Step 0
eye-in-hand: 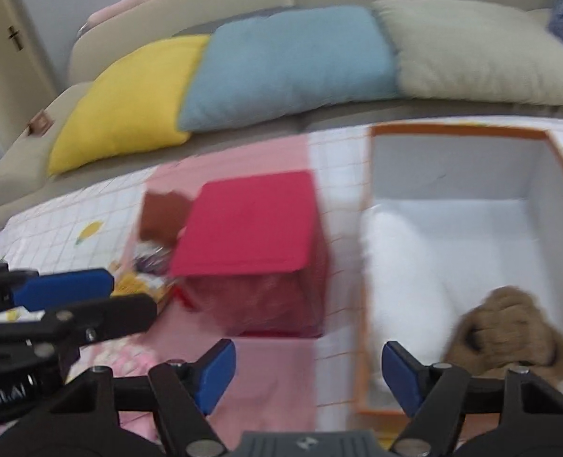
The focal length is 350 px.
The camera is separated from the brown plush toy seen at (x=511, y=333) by 23.5 centimeters.
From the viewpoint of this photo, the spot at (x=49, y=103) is 246.7 centimeters away.
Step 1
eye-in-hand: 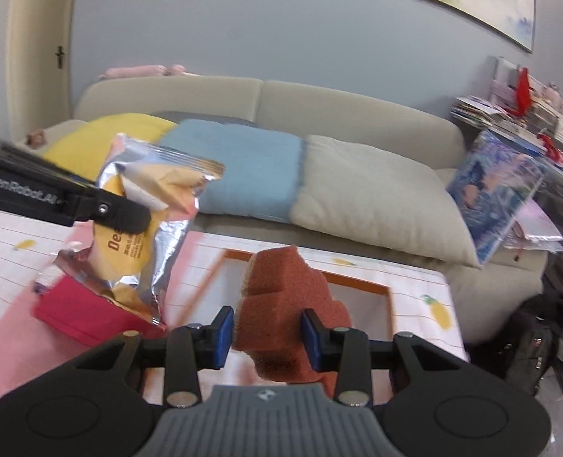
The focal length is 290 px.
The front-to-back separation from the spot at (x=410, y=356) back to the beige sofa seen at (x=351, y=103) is 108.5 centimeters.
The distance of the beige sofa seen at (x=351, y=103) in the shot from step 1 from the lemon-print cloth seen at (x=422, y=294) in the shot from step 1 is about 92.8 centimeters.
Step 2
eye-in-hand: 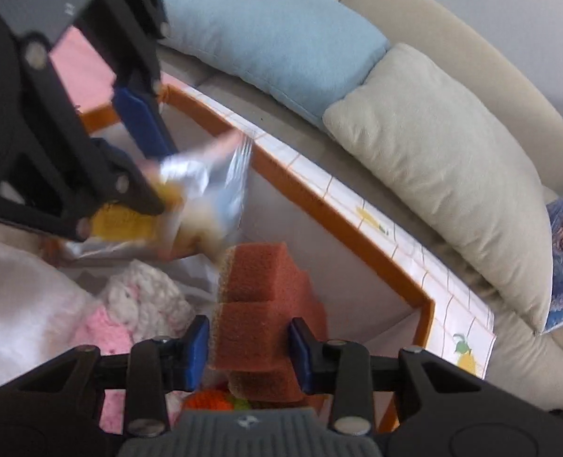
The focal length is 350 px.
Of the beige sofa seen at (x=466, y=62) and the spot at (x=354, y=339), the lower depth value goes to the spot at (x=354, y=339).
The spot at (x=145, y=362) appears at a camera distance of 8.0 centimeters.
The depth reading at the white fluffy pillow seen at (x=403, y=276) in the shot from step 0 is 25.3 centimeters.
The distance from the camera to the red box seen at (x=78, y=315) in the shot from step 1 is 23.4 centimeters.
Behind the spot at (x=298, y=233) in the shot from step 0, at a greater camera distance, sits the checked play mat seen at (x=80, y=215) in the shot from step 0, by 33.8 centimeters.
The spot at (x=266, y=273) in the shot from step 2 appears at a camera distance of 14.8 centimeters.
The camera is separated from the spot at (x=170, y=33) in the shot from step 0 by 112.6 centimeters.
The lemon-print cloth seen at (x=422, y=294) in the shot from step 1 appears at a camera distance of 51.0 centimeters.
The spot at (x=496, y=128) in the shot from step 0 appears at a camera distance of 32.2 centimeters.
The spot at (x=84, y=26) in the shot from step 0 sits 121.8 centimeters from the camera.
